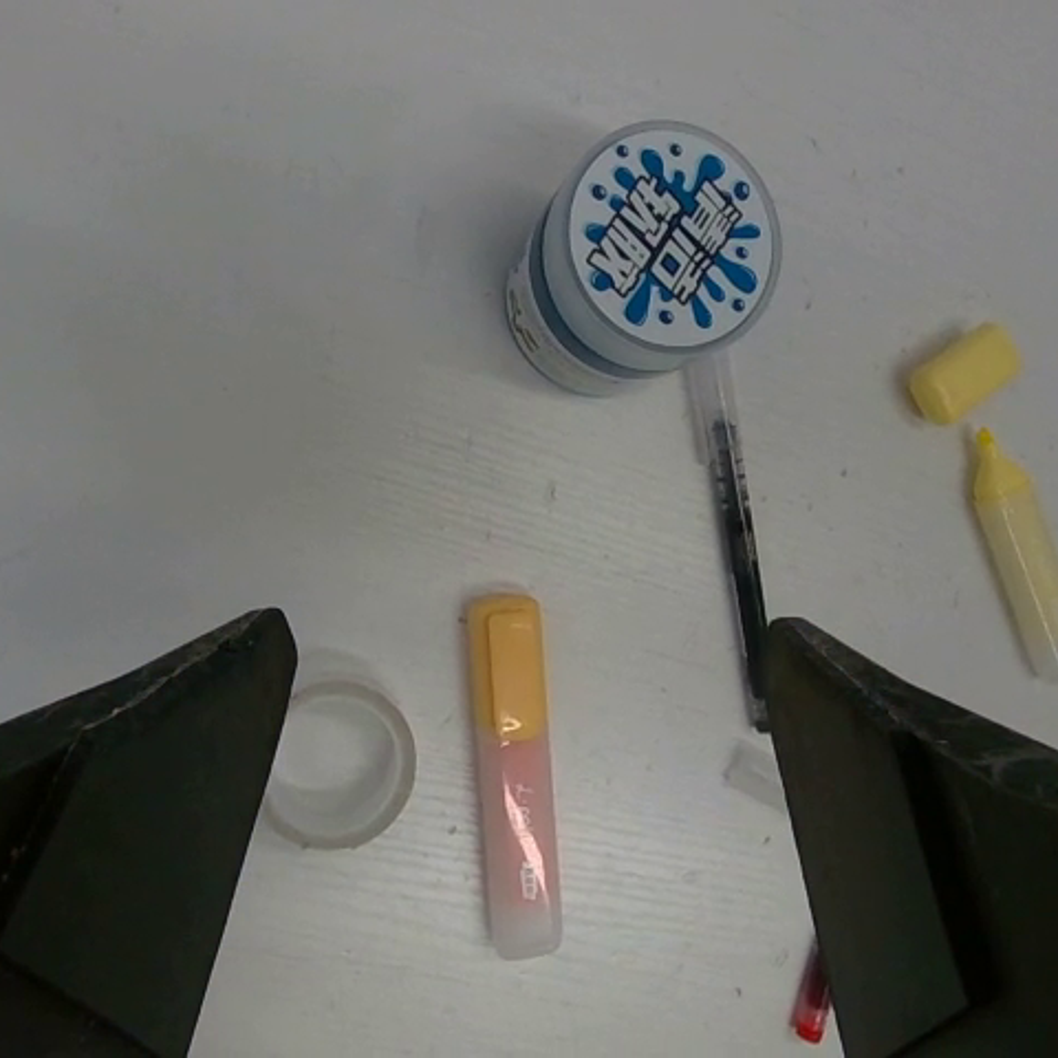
Operator: Where along the depth axis is the yellow highlighter at [1003, 497], counting from the camera? No need to be exact.
Robot: 13 in
Operator: With the gripper opened to 0.4 in, will the orange highlighter at [505, 622] fit between the fingers? Return a boolean.
Robot: False
Operator: Quick question, how long is the orange highlighter at [505, 622]? No need to be exact.
Robot: 5 in
